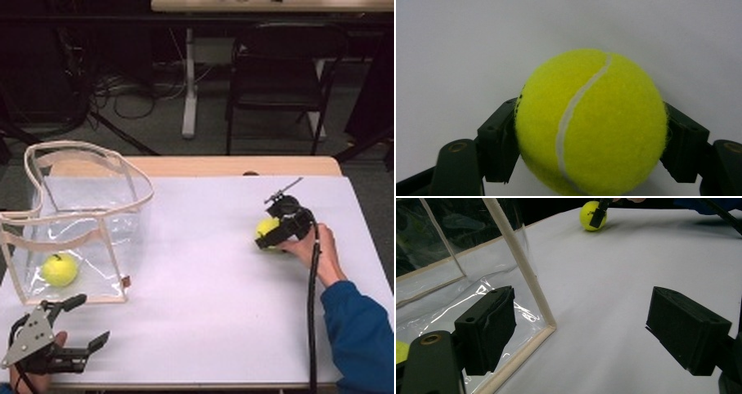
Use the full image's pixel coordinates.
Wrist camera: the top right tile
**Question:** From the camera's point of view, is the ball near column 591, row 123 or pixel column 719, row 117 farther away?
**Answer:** It would be pixel column 719, row 117.

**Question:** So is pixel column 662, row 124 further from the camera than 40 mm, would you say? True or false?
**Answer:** true

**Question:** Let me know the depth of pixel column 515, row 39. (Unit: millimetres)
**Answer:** About 128 mm from the camera.

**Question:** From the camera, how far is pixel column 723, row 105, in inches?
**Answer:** Pixel column 723, row 105 sits about 4.6 in away.

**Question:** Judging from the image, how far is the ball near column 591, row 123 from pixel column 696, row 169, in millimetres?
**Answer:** My estimate is 51 mm.

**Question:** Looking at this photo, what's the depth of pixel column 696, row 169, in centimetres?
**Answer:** Around 7.1 cm.

